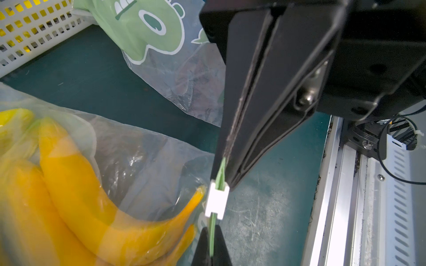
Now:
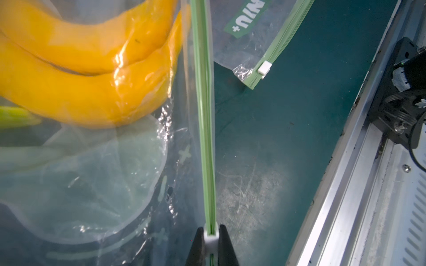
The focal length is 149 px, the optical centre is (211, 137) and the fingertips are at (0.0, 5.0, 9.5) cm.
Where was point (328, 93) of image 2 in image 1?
[305, 128]
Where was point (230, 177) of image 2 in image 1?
[241, 212]
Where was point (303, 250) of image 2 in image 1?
[310, 262]
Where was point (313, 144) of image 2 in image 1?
[301, 171]
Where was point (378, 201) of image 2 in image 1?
[364, 209]
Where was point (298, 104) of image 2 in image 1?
[283, 142]
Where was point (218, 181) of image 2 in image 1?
[232, 217]
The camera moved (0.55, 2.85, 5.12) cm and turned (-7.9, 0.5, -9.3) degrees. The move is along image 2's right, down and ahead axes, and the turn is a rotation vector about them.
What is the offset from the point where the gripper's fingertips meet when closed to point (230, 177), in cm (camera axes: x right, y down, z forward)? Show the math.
In image 1: (241, 212)
Lens distortion: small, but non-square pixels can throw off triangulation
Depth ≈ 13.5 cm
Right of the camera ≈ 1.8 cm
Down from the camera ≈ 3.4 cm
From the fingertips = (right, down, depth) - fingertips = (1.8, 3.4, 13.5) - (0.0, 5.0, 9.5) = (1.8, -1.6, 4.0) cm
Would closing now pinch that exact spot? no
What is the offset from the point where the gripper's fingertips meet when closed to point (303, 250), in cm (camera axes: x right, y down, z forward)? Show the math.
In image 1: (310, 262)
Lens distortion: small, but non-square pixels can throw off triangulation
Depth ≈ 13.5 cm
Right of the camera ≈ 8.4 cm
Down from the camera ≈ 9.6 cm
From the fingertips = (right, down, depth) - fingertips = (8.4, 9.6, 13.5) - (0.0, 5.0, 9.5) = (8.4, 4.6, 4.0) cm
Would closing now pinch that exact spot? no
